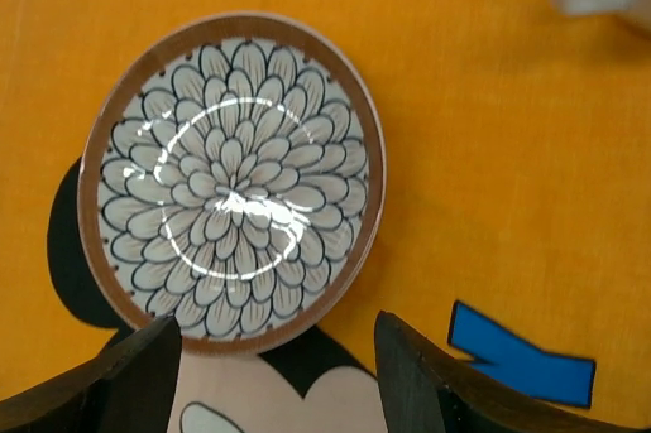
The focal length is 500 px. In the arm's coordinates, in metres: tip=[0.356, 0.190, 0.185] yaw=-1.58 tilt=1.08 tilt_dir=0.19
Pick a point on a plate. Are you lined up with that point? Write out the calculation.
Plate: pixel (231, 183)
Where the gripper would land if lowered vertically: (378, 335)
Error right in the picture ≈ -0.088 m
Error up in the picture ≈ 0.098 m
Picture right, in the arm's axes = (cos(yaw), sin(yaw)) = (cos(-1.58), sin(-1.58)) = (-0.009, -1.000)
Picture up, in the arm's axes = (-sin(yaw), cos(yaw)) = (1.000, -0.009)
Move = error right × picture right + error up × picture up = -0.088 × (-0.009, -1.000) + 0.098 × (1.000, -0.009) = (0.099, 0.087) m
Target = tip + move = (0.356, 0.190) + (0.099, 0.087) = (0.455, 0.277) m
Length of the move = √(0.099² + 0.087²) = 0.132 m
Lined up (within 0.02 m)? 0.132 ≥ 0.02, so no
